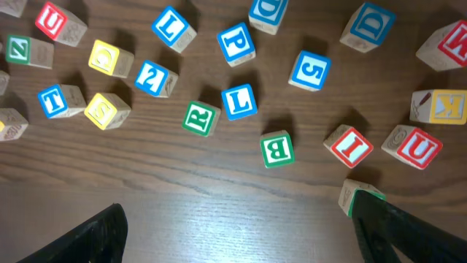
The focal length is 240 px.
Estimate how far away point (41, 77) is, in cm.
29.4
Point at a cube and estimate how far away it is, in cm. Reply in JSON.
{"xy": [172, 28], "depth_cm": 23.6}
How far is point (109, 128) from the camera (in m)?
0.290
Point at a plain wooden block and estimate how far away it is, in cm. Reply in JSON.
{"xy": [13, 123], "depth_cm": 28.5}
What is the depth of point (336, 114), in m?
0.253
